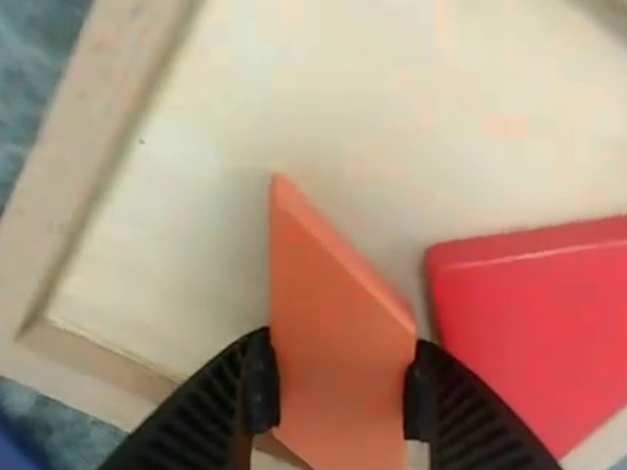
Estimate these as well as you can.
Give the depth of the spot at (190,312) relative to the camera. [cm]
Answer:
13.0 centimeters
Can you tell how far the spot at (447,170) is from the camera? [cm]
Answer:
11.3 centimeters
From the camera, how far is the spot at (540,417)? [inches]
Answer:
5.2 inches
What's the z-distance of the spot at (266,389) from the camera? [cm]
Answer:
11.1 centimeters
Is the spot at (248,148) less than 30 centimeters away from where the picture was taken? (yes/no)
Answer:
Yes
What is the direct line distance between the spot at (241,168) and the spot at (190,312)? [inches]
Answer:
1.3 inches
